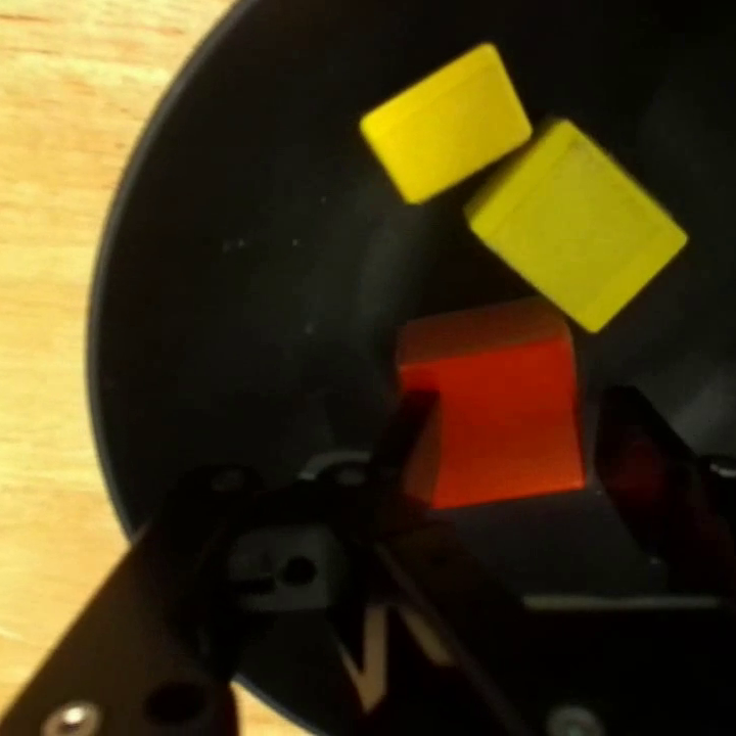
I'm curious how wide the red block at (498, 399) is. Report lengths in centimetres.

2.9cm

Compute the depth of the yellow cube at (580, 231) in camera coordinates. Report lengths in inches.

5.7in

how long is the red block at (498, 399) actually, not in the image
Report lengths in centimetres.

4.1cm

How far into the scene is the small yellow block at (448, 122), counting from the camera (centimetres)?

13.5cm

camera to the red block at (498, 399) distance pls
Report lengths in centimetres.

15.3cm

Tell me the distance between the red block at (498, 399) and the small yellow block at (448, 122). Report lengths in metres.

0.055m

